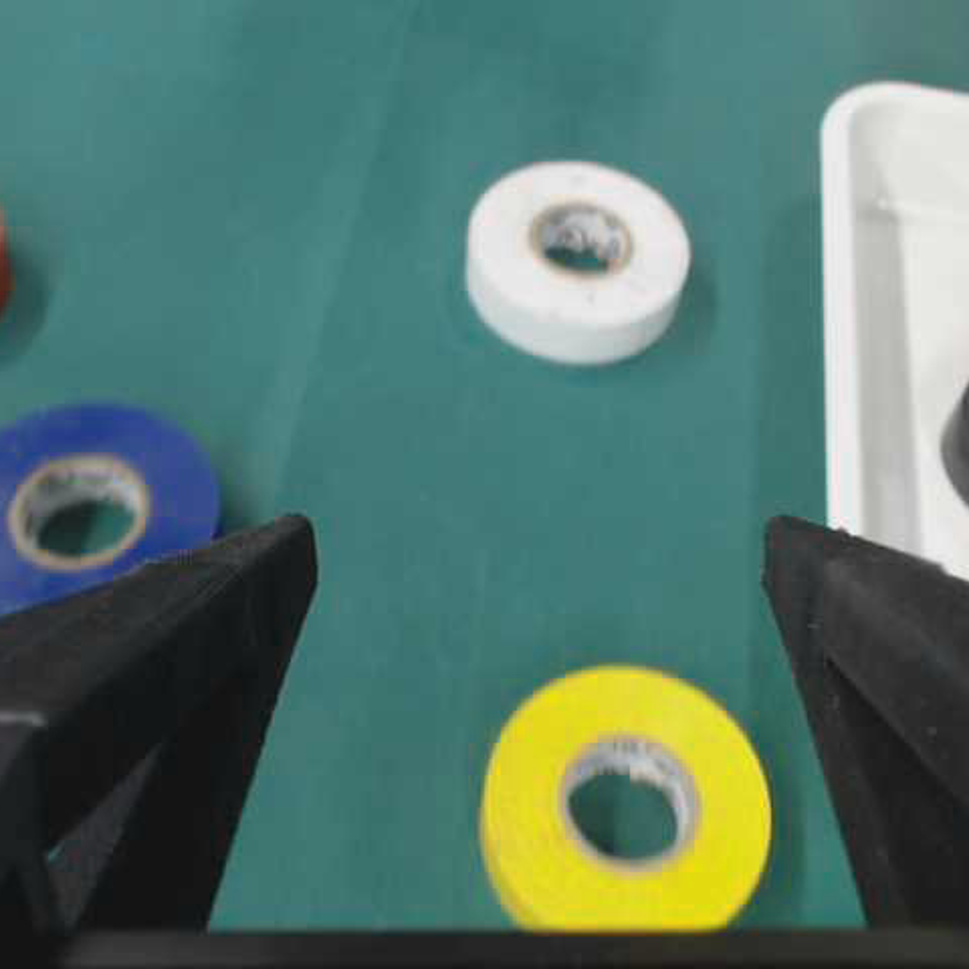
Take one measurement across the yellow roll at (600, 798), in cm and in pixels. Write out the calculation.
True size ~ 7.2 cm
Opposite edges: (483, 798), (768, 798)
Size in the image = 768 - 483 = 285 px
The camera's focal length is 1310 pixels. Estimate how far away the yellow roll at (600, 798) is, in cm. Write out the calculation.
Depth = focal length * true size / size in the image = 1310 * 7.2 / 285 = 33.1 cm
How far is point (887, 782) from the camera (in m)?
0.12
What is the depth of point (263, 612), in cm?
13.4
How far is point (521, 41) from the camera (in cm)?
51.7
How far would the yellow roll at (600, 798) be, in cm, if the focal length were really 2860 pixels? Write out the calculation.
Depth = focal length * true size / size in the image = 2860 * 7.2 / 285 = 72.3 cm
